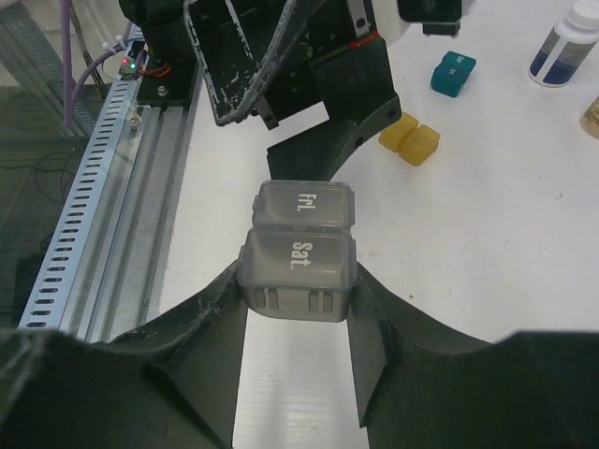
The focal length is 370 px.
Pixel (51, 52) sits 86 cm from the camera.
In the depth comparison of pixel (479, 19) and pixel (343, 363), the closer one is pixel (343, 363).
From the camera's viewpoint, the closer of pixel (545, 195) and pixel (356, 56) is pixel (356, 56).
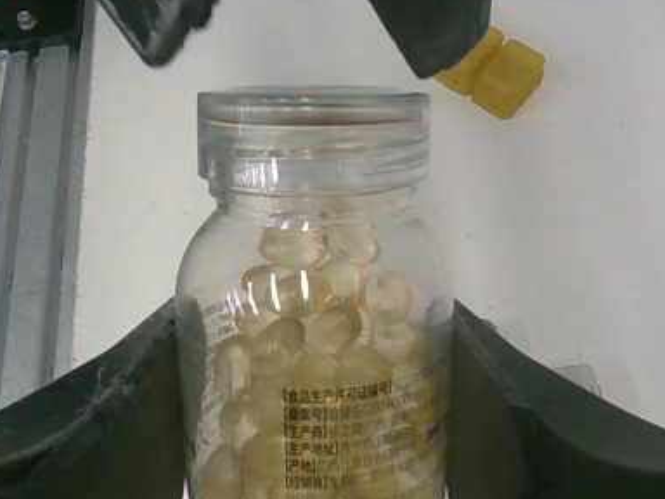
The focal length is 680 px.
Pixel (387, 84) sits 43 cm from the camera.
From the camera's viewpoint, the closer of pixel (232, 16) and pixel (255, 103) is pixel (255, 103).
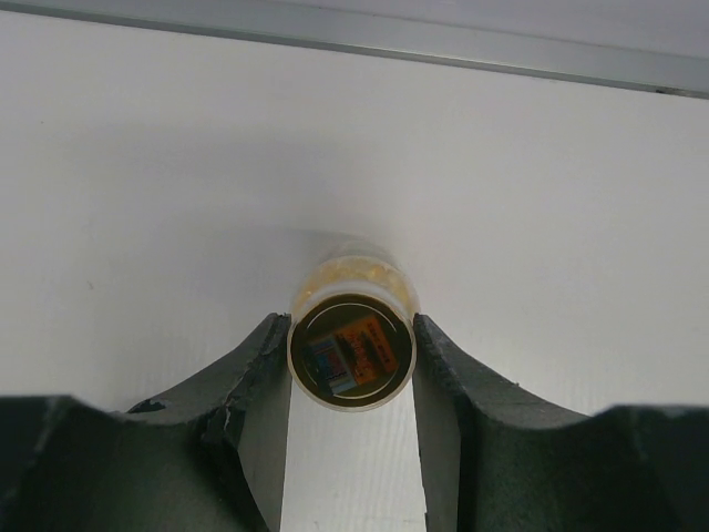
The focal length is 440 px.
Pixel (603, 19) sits 25 cm from the camera.
